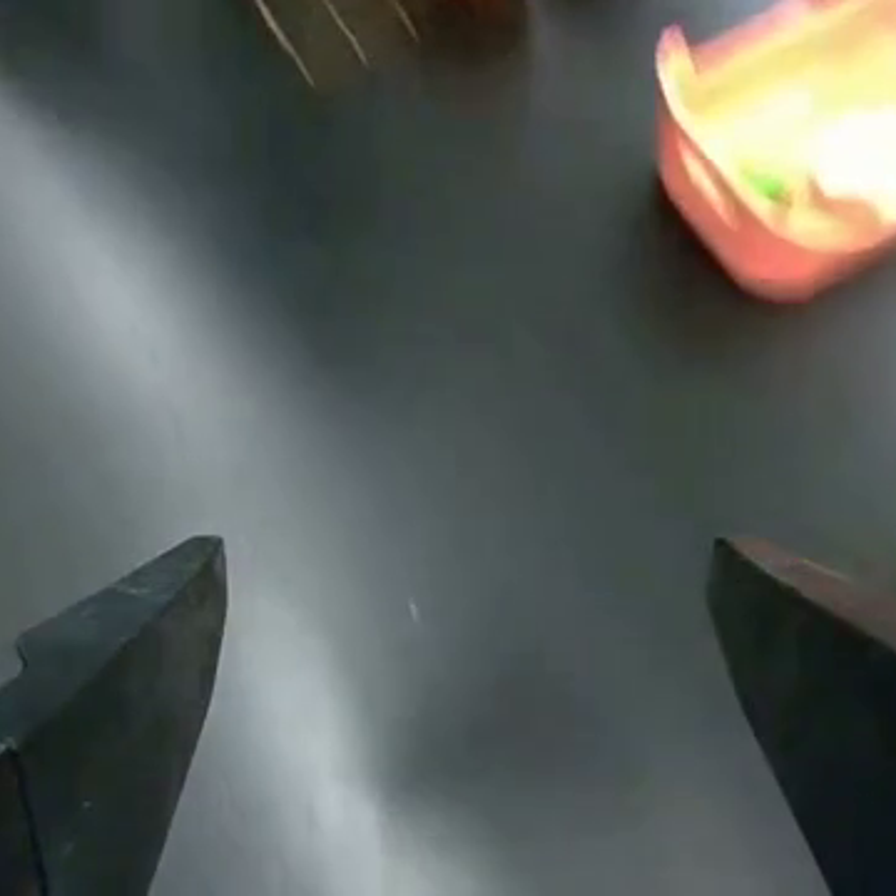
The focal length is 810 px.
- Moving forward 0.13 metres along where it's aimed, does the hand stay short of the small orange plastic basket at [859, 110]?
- Yep
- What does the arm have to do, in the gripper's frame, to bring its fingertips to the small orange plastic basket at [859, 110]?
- It's 188 millimetres to the right, 68 millimetres up and 288 millimetres forward.
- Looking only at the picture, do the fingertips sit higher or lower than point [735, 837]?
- The fingertips are higher in the picture.
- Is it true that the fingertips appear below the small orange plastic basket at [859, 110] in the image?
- Yep.
